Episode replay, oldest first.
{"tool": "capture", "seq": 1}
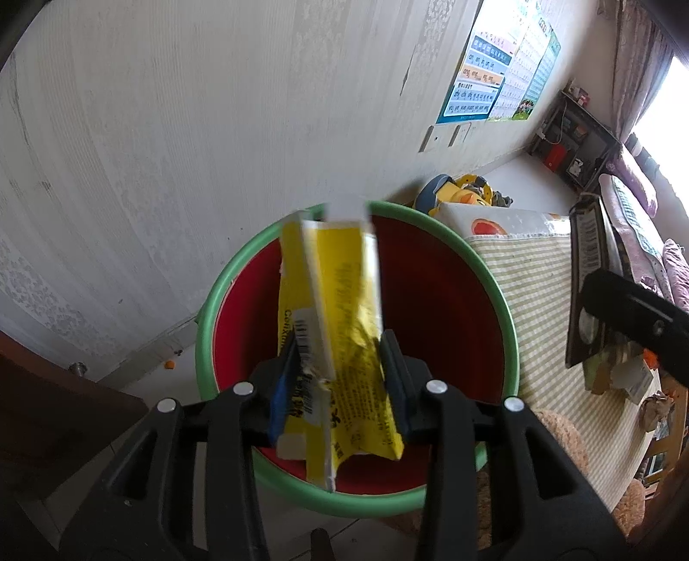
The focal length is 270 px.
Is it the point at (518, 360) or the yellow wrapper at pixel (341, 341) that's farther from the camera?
point at (518, 360)

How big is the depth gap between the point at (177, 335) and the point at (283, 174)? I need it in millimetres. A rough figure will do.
105

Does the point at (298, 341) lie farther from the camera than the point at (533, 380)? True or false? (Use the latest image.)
false

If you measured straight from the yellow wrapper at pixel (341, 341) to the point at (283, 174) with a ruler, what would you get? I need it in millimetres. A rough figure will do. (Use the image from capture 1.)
390

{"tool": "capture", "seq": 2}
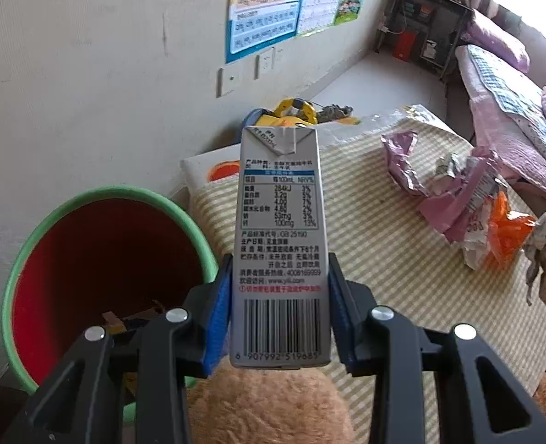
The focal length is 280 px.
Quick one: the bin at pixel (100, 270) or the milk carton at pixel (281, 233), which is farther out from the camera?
bin

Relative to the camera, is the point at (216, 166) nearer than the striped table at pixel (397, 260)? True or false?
false

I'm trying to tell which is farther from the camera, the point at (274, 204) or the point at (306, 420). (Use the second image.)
point at (306, 420)

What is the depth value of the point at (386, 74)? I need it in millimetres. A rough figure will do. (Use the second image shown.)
1700

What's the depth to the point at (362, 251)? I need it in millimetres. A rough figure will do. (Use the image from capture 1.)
105

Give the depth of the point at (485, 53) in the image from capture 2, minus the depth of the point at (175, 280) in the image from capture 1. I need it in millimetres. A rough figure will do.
776

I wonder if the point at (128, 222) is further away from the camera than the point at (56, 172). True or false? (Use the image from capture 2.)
false

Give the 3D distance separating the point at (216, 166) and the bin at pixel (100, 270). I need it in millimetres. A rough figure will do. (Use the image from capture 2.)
215

